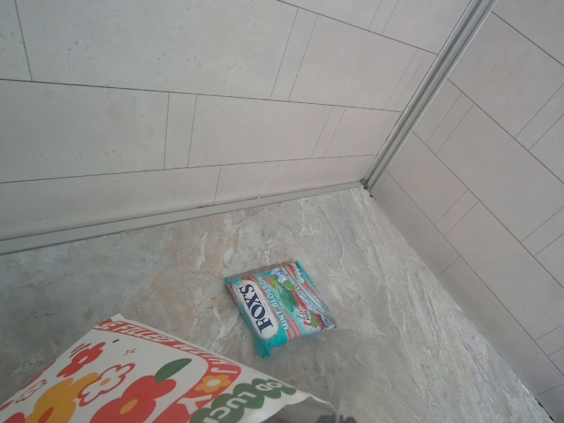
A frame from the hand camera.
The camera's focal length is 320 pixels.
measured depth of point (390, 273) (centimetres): 65.9
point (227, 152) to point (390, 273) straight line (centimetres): 40.4
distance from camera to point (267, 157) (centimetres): 64.7
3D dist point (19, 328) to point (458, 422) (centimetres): 63.9
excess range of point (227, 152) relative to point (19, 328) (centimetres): 18.8
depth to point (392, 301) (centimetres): 60.4
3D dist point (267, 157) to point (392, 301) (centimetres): 37.0
